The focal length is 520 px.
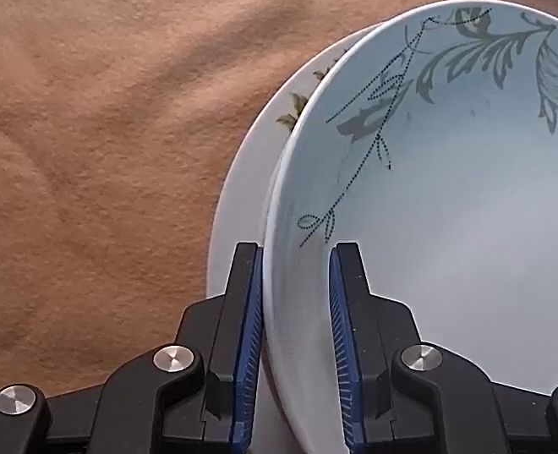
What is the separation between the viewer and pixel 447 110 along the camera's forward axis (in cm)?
16.2

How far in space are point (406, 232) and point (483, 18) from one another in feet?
0.241

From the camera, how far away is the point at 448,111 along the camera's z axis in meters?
0.162

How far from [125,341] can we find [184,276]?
0.096 feet

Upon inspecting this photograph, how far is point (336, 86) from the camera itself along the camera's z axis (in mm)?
131

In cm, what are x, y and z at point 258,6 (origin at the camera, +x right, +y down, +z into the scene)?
(-0.9, -8.6, 19.0)

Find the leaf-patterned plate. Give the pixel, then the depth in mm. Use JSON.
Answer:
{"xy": [486, 205], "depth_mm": 166}

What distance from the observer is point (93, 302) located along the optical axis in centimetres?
16.1

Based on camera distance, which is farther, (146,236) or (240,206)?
(146,236)

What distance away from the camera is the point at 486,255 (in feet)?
0.535

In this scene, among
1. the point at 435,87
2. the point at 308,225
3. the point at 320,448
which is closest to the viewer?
the point at 320,448

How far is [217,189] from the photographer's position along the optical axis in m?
0.174

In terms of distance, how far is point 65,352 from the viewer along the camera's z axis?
15.6cm

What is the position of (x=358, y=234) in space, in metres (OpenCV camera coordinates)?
(0.023, 0.002, 0.150)

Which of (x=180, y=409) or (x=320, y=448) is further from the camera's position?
(x=320, y=448)

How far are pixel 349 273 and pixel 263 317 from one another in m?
0.020

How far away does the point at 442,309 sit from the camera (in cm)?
15.6

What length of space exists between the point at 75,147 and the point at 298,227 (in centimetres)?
8.7
